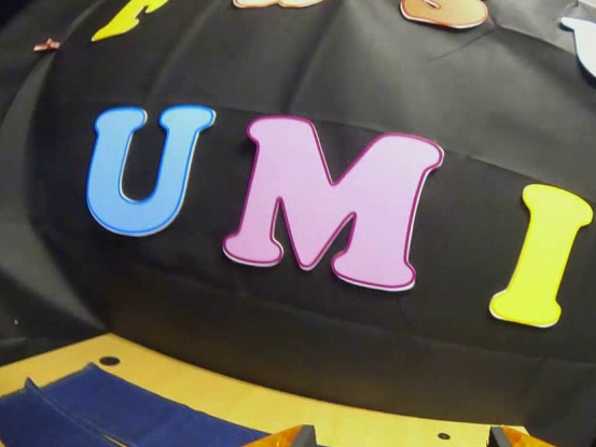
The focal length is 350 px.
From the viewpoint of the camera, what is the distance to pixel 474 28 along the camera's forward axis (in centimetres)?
58.7

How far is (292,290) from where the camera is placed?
60.9cm

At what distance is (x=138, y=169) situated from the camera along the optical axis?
65.0cm

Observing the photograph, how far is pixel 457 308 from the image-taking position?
0.546 m

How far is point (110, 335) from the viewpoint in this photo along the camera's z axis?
0.772 m

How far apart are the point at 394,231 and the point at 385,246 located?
0.033 metres

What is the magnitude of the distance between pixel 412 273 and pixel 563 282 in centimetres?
31.1

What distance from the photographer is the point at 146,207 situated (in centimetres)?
65.0

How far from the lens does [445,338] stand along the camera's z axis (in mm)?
553

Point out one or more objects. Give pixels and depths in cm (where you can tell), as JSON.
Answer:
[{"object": "black cloth wall", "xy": [379, 361], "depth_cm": 58.6}, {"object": "legs", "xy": [66, 420]}, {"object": "tabletop", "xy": [229, 403], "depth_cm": 58.2}]

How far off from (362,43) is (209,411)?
0.851 meters

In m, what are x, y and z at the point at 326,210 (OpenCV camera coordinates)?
(0.046, -0.025, 0.583)

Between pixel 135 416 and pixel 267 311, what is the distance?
339mm

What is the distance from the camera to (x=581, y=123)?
0.514m

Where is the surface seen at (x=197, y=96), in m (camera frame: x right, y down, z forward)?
(-0.222, -0.297, 0.649)
